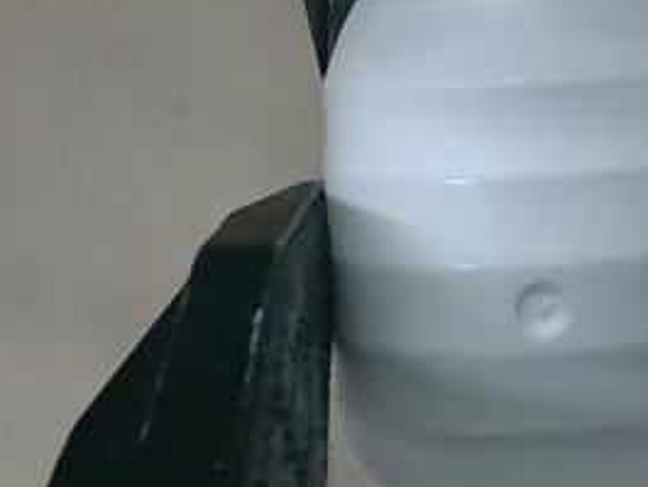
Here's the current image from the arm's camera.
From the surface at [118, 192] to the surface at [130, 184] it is 0.3 centimetres.
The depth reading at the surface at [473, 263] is 8.8 centimetres.
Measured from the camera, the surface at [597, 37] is 9.0 centimetres away.
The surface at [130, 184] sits 20.5 centimetres from the camera.
